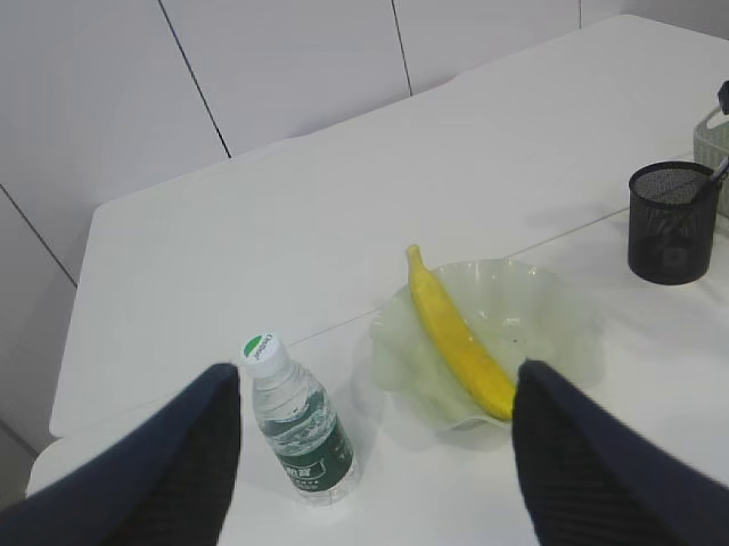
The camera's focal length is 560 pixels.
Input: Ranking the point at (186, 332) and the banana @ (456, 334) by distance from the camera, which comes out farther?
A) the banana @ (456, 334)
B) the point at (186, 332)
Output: B
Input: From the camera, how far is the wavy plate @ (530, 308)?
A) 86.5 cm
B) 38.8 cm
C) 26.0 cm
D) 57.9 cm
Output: D
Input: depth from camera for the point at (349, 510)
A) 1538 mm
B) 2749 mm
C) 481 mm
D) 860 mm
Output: C
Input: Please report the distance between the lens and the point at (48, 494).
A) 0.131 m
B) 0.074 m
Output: B
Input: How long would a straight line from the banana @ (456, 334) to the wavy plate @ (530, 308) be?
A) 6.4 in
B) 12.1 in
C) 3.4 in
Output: C
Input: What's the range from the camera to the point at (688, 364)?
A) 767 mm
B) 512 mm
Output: B
